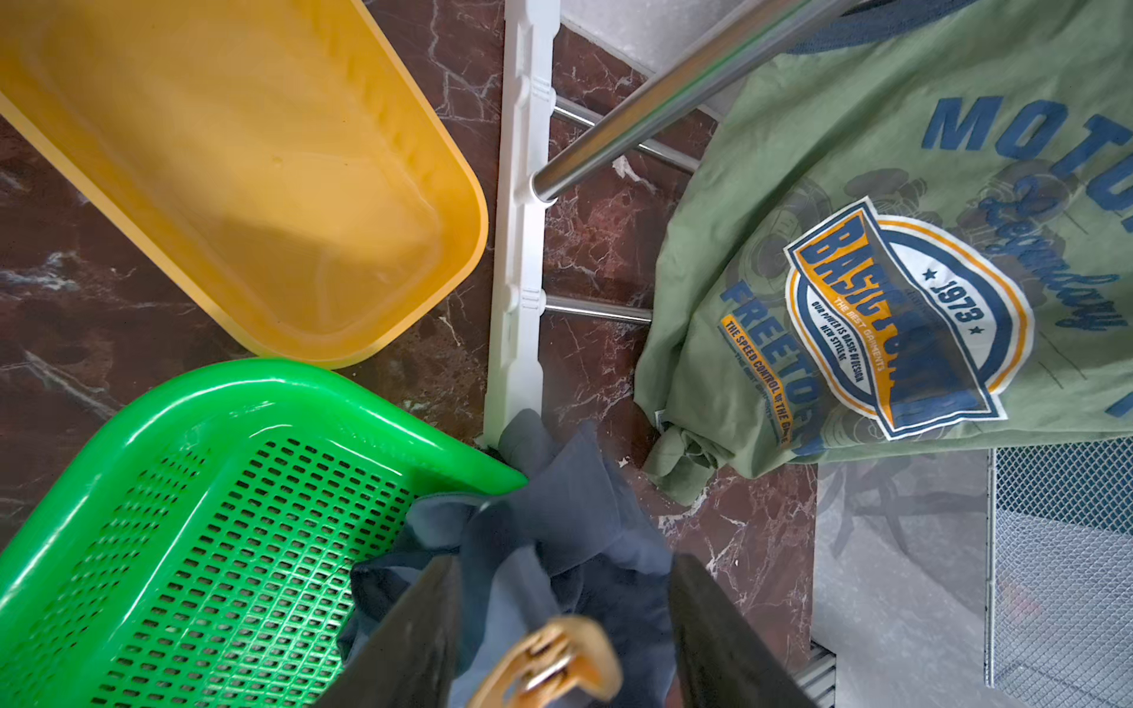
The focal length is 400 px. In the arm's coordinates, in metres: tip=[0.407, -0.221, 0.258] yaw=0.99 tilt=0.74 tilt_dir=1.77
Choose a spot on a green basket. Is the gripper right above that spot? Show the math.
Green basket: pixel (174, 566)
Where the gripper would land: (417, 457)
Error right in the picture ≈ -0.116 m
Error up in the picture ≈ -0.063 m
Picture right, in the arm's axes = (cos(yaw), sin(yaw)) = (cos(0.99), sin(0.99)) = (0.549, 0.836)
Picture up, in the arm's axes = (-sin(yaw), cos(yaw)) = (-0.836, 0.549)
Move = error right * picture right + error up * picture up = -0.116 * (0.549, 0.836) + (-0.063) * (-0.836, 0.549) = (-0.011, -0.132) m
Goal = tip + move = (0.407, -0.221) + (-0.011, -0.132) = (0.396, -0.353) m
Length of the move = sqrt((-0.011)^2 + (-0.132)^2) = 0.132 m
Lined up (within 0.02 m)? 0.132 >= 0.02, so no
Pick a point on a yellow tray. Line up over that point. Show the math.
Yellow tray: pixel (242, 124)
Where the gripper would land: (417, 457)
Error right in the picture ≈ -0.088 m
Error up in the picture ≈ 0.190 m
Picture right, in the arm's axes = (cos(yaw), sin(yaw)) = (cos(0.99), sin(0.99)) = (0.549, 0.836)
Picture up, in the arm's axes = (-sin(yaw), cos(yaw)) = (-0.836, 0.549)
Move = error right * picture right + error up * picture up = -0.088 * (0.549, 0.836) + 0.190 * (-0.836, 0.549) = (-0.207, 0.031) m
Goal = tip + move = (0.407, -0.221) + (-0.207, 0.031) = (0.200, -0.190) m
Length of the move = sqrt((-0.207)^2 + 0.031^2) = 0.209 m
Lined up already (within 0.02 m)? 0.209 >= 0.02, so no
